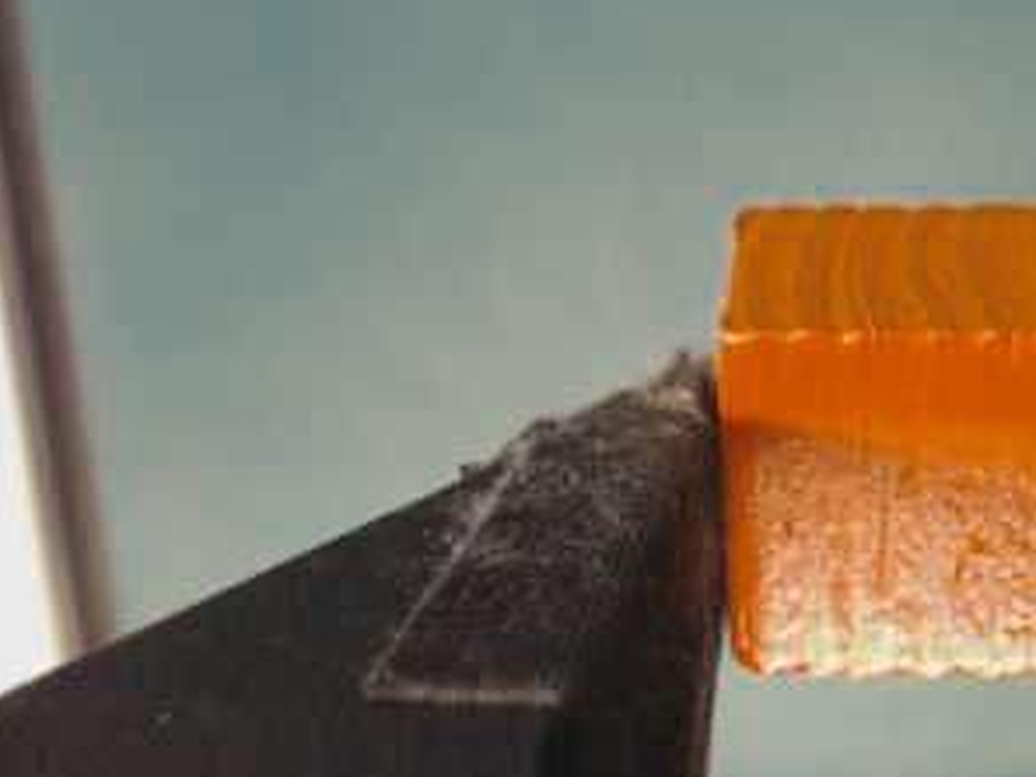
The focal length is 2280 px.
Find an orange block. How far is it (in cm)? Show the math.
Location: (911, 348)
Endpoints: (910, 208), (910, 670)
Size in the image = 670 - 208 = 462 px
Real size ≈ 2.9 cm
Distance from the camera = focal length × real size / size in the image = 2280 × 2.9 / 462 = 14.3 cm
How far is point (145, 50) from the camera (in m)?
0.383
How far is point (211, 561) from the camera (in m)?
0.424
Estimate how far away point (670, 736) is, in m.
0.131
